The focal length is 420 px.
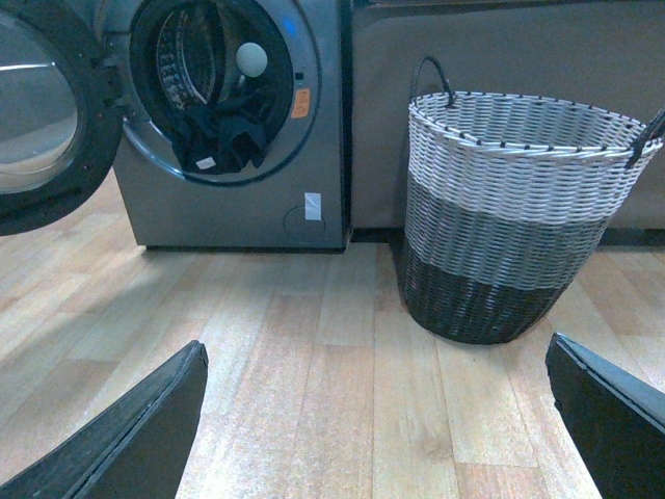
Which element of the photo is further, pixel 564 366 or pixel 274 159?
pixel 274 159

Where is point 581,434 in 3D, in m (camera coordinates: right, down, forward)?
(0.054, 0.039, 0.089)

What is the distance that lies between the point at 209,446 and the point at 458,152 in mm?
640

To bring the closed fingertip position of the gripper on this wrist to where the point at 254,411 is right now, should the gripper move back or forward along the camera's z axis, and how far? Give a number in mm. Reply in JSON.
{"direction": "forward", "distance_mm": 639}

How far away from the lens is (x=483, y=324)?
33.17 inches

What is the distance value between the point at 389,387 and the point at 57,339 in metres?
0.746

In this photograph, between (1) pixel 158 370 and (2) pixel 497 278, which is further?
(2) pixel 497 278

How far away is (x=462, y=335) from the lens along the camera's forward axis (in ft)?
2.872

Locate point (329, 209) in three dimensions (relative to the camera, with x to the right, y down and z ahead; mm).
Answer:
(-8, -120, 1110)

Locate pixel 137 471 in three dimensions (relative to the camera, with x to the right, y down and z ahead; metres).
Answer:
(-0.035, 0.039, 0.073)

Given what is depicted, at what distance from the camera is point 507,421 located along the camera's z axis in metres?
0.709

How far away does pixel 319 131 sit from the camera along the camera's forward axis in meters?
0.993

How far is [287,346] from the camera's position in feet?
2.922

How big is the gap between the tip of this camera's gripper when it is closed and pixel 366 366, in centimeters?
76.3

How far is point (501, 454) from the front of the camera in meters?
0.654

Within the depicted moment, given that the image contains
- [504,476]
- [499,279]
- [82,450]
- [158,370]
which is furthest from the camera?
[499,279]

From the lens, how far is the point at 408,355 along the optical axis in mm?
859

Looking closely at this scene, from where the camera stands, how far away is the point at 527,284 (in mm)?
765

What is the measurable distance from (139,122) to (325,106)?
0.465 meters

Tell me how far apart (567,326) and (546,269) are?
250 mm

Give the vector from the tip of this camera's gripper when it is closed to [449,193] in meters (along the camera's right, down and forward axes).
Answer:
(0.202, -0.132, 0.644)

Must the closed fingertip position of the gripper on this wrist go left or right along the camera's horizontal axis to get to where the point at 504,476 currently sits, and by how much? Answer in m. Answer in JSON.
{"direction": "right", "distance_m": 0.252}

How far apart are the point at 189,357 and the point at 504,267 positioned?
744 millimetres

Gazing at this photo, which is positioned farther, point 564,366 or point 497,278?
point 497,278

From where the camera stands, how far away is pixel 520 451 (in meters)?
0.656

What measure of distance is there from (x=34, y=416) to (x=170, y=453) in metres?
0.869

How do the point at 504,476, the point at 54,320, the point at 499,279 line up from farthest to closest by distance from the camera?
the point at 54,320 → the point at 499,279 → the point at 504,476
